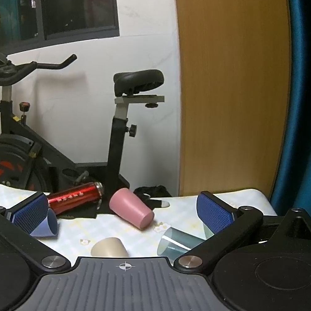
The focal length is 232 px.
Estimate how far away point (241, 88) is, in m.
0.524
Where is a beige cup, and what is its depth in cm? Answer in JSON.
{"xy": [109, 247], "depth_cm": 41.3}
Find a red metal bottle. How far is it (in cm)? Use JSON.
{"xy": [75, 196], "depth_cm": 60.2}
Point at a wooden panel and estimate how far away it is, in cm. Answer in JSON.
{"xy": [227, 61], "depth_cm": 50.6}
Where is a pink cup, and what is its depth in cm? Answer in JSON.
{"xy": [131, 207], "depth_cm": 54.2}
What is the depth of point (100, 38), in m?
1.092
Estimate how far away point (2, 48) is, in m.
1.271
